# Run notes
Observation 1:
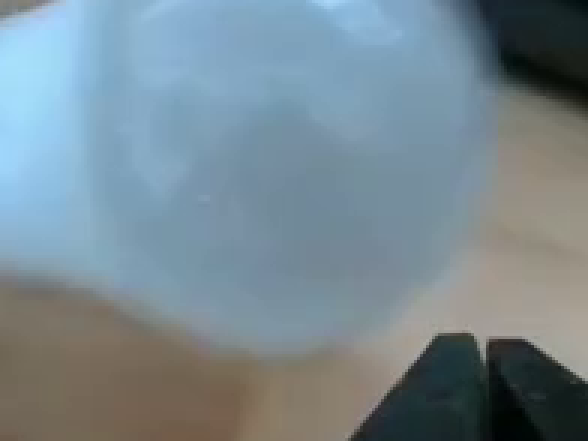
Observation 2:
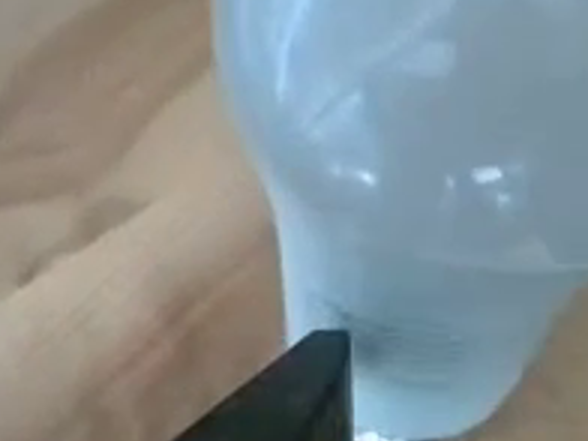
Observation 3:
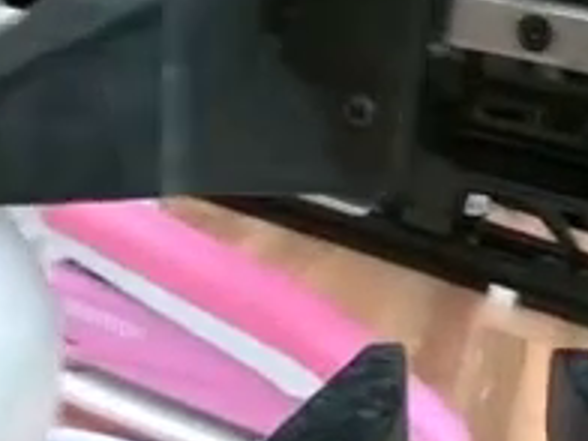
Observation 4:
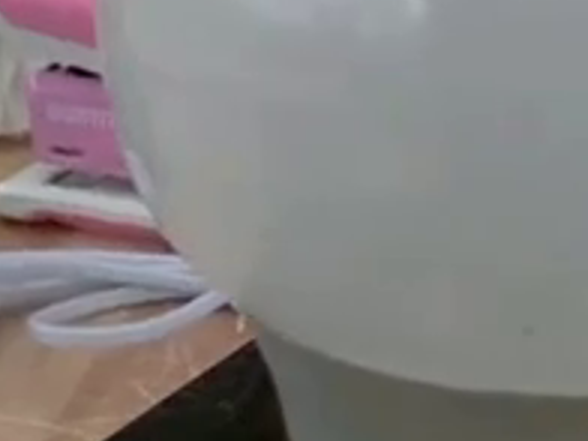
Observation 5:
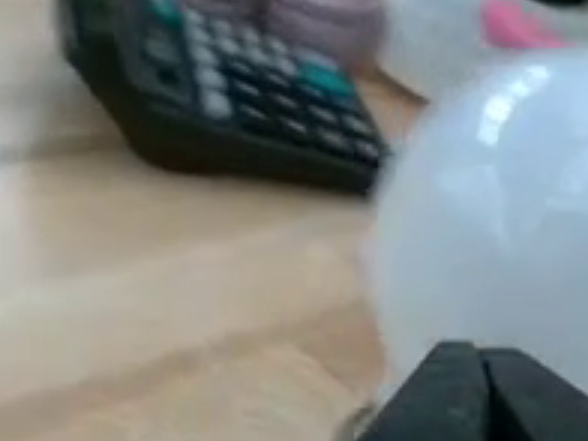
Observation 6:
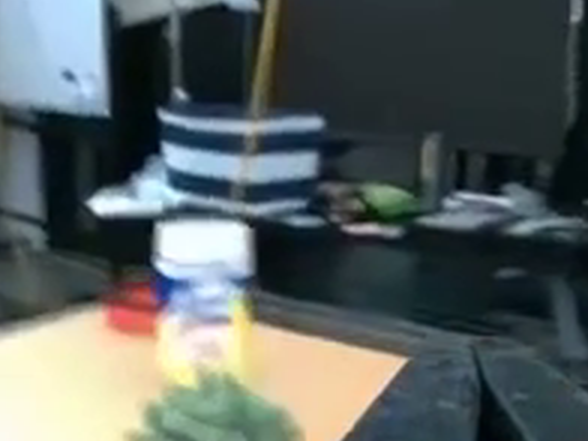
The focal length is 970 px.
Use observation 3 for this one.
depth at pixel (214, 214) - 53.7cm
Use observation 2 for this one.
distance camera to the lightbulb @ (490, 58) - 9.0cm
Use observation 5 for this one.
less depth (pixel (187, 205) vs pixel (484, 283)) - pixel (484, 283)
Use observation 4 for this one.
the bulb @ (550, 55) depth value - 4.6cm
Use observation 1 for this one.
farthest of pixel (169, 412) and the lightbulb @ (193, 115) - pixel (169, 412)
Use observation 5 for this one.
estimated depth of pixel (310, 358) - 29.4cm
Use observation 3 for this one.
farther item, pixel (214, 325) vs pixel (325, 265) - pixel (325, 265)
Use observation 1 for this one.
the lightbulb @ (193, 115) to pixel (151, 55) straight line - 0.8cm
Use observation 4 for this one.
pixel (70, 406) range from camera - 23.1cm
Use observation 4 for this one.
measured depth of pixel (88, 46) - 28.3cm
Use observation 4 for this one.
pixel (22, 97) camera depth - 36.1cm
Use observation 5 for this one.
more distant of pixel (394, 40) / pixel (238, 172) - pixel (394, 40)
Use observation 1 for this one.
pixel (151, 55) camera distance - 10.2cm
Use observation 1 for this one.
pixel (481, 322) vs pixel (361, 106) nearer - pixel (361, 106)
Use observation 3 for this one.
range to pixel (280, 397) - 30.9cm
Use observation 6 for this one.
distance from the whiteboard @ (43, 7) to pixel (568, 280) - 278.0cm
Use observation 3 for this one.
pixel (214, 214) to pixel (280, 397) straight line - 23.8cm
